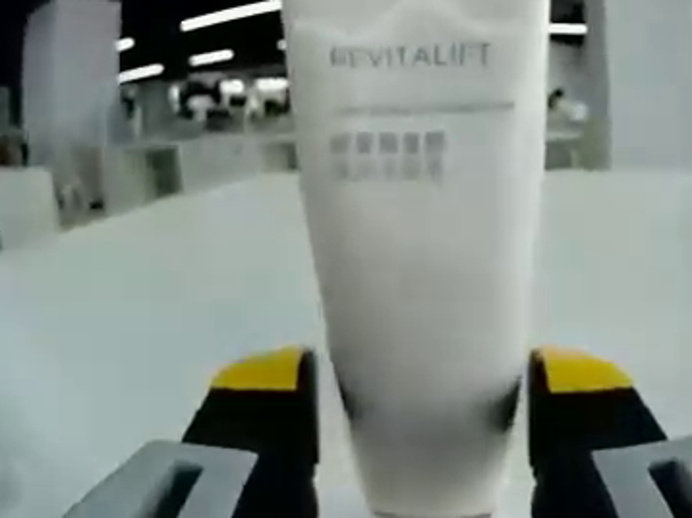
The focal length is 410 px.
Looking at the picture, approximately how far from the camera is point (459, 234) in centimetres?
7.6

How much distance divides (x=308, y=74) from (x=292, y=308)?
269 mm

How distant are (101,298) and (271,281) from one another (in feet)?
0.572

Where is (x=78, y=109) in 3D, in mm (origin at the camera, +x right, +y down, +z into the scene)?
(-2977, -1371, 3538)

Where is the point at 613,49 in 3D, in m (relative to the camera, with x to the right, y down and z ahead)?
(1.561, -1.198, 1.805)

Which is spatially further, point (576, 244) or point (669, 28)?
point (669, 28)

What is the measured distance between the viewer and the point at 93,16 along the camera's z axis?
3.433 metres

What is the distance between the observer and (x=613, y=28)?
1755 mm

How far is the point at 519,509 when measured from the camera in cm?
13.2

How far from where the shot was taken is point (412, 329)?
0.275 ft

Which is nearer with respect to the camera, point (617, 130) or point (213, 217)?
point (213, 217)

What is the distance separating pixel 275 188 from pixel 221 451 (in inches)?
31.72

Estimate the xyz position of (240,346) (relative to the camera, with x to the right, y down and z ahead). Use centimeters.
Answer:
(-7.4, 6.2, 27.6)

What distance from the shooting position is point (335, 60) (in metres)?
0.068

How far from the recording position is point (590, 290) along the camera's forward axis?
29.1cm

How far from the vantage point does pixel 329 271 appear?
0.088 m

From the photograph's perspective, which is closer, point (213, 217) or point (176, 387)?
point (176, 387)

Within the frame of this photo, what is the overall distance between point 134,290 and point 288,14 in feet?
1.215

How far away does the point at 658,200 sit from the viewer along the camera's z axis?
509 mm

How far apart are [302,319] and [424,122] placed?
25.4 centimetres

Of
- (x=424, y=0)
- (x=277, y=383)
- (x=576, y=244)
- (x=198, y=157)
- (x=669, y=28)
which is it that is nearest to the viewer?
(x=424, y=0)

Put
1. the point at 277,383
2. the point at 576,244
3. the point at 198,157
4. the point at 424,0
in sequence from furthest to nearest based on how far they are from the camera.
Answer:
the point at 198,157 > the point at 576,244 > the point at 277,383 > the point at 424,0

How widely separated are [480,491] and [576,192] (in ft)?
2.105
